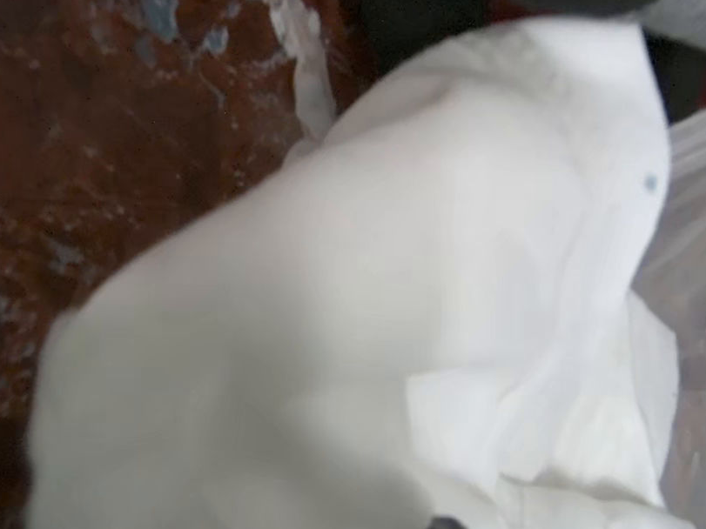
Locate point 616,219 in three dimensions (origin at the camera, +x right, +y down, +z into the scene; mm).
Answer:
(44, -8, 112)

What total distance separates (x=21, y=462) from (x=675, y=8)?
0.389 feet

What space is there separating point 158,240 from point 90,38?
0.113 feet

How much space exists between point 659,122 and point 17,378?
115mm

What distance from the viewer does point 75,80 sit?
86 millimetres

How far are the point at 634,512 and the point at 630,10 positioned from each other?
5.41 inches

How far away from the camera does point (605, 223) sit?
11.1 cm

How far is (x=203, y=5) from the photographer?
0.10 meters

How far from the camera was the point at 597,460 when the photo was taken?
0.585 ft

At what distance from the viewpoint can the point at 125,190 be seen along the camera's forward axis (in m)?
0.10

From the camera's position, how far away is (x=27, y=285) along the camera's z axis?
8.5 centimetres

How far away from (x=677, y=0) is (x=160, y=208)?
84mm

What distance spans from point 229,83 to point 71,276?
0.147ft

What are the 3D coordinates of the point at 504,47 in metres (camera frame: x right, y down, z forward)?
(0.023, -0.033, 0.098)

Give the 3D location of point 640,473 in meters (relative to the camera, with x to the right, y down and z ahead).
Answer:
(0.079, 0.055, 0.191)

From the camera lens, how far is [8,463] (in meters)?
0.09

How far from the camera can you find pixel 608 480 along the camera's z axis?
18.2 centimetres

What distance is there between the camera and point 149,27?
9.4cm
